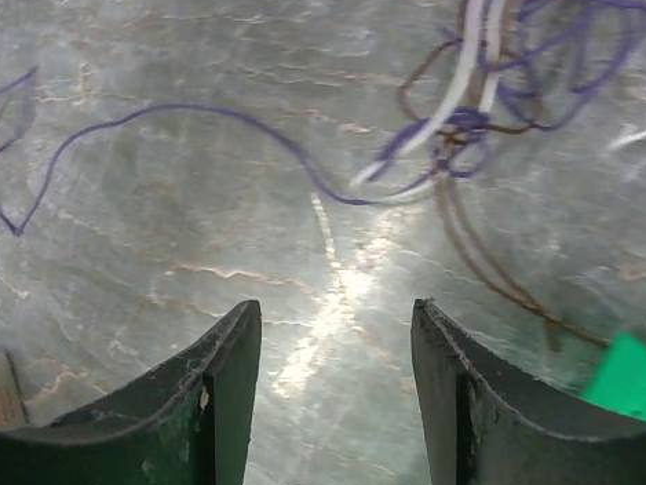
Say the depth of the spot at pixel x=15, y=420. Reply in plain English.
=> Maybe 30.4 centimetres.
Find the depth of the green tray seen at x=634, y=380. Reply in plain English.
=> Approximately 16.1 centimetres.
What distance is the spot at pixel x=613, y=211 from the camera at? Reply in plain English.
=> Estimated at 19.7 centimetres.
